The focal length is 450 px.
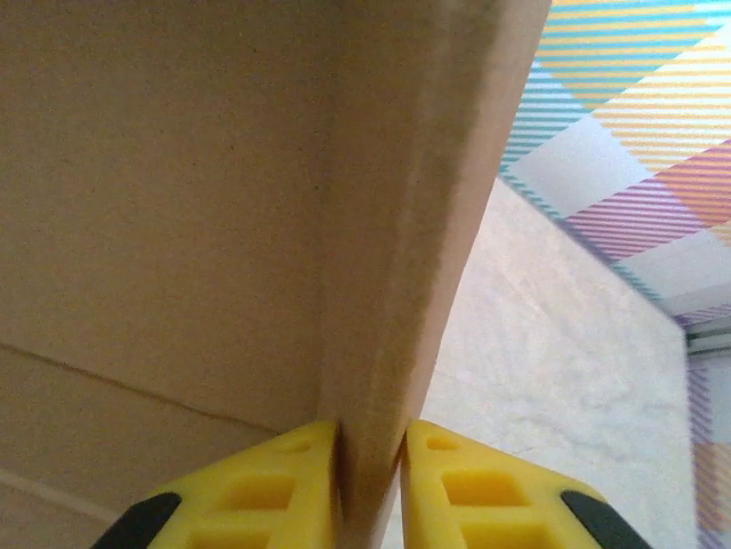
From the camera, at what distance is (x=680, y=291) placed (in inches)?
19.43

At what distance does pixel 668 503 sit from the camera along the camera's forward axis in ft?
1.271

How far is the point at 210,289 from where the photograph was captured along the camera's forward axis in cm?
11.3

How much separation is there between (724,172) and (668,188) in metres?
0.039

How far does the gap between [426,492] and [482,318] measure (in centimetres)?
28.2

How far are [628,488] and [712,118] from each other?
297mm

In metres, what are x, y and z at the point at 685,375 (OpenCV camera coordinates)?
(0.345, 0.106, 0.471)

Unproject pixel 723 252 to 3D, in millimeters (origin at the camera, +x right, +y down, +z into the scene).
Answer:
(353, -23, 432)

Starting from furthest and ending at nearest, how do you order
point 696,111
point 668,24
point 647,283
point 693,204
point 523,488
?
point 647,283, point 693,204, point 696,111, point 668,24, point 523,488

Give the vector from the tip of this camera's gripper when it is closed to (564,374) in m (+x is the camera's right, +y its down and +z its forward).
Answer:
(0.166, 0.045, 0.272)

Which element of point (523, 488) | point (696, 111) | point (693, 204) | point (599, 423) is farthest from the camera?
point (693, 204)

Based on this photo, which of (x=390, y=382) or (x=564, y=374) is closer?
(x=390, y=382)

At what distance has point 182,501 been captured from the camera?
62 mm

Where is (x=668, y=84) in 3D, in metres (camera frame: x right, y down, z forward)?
(0.223, -0.139, 0.321)

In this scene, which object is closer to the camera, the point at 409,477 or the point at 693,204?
the point at 409,477

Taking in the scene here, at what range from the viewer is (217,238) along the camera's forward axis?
0.107 metres

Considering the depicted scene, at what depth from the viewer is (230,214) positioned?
0.104 metres

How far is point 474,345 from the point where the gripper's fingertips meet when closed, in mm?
242

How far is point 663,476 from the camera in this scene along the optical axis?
0.395 m

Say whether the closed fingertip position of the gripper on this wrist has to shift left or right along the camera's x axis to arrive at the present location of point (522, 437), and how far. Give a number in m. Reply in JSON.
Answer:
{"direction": "right", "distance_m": 0.115}

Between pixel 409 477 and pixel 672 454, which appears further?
pixel 672 454

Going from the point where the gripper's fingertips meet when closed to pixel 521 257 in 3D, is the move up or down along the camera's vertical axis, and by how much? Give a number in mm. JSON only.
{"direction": "up", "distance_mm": 50}

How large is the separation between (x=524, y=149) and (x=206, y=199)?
0.363 m

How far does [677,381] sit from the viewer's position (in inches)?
18.06

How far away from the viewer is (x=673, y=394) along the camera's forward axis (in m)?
0.446

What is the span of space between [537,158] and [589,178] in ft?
0.171

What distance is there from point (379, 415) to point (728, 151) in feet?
1.361
